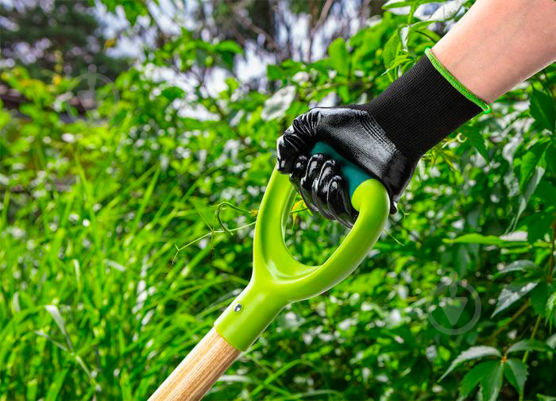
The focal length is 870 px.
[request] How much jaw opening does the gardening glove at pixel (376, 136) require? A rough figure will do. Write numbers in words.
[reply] eighty-six millimetres
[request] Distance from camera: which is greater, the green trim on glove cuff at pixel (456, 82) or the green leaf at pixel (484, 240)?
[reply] the green leaf
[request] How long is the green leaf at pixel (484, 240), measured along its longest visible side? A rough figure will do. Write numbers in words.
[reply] ninety-eight millimetres
